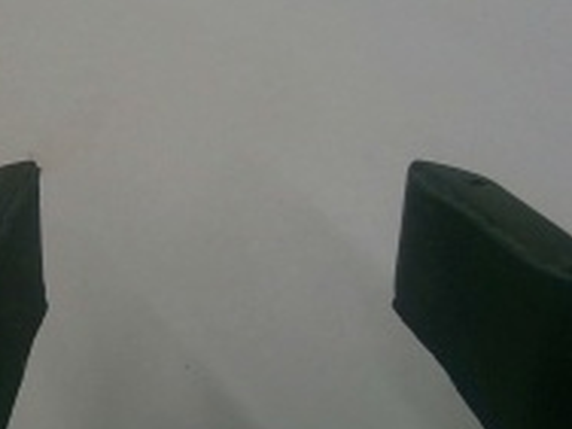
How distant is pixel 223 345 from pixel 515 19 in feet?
0.519

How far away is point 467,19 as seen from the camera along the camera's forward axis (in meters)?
0.234

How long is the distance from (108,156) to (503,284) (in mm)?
119

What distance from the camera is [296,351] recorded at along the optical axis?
0.149 m

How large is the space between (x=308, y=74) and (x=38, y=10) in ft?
0.307

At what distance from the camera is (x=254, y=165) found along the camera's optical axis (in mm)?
180

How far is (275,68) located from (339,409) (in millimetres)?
107

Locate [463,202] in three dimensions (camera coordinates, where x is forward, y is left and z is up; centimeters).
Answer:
(9.2, -2.2, 0.2)

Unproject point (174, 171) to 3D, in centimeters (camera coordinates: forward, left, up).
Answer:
(17.5, 3.0, 1.1)

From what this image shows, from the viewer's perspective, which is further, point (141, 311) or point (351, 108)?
point (351, 108)

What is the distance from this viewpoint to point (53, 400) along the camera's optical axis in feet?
0.433

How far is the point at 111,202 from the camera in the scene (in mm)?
165

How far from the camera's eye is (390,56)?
0.712ft

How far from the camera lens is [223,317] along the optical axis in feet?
0.494

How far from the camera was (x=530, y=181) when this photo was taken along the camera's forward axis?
19.1 centimetres

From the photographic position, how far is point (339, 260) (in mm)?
165

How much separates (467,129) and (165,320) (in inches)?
4.14

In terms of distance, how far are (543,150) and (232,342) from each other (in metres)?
0.106

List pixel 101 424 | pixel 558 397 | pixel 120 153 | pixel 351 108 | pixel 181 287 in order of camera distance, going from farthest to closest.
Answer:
pixel 351 108
pixel 120 153
pixel 181 287
pixel 101 424
pixel 558 397

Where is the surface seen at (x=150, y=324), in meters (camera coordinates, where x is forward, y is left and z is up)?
(0.147, 0.030, -0.025)

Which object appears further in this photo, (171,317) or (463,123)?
(463,123)

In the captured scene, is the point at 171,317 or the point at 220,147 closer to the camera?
the point at 171,317

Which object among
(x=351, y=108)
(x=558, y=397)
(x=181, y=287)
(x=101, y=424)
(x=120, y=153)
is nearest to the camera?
(x=558, y=397)
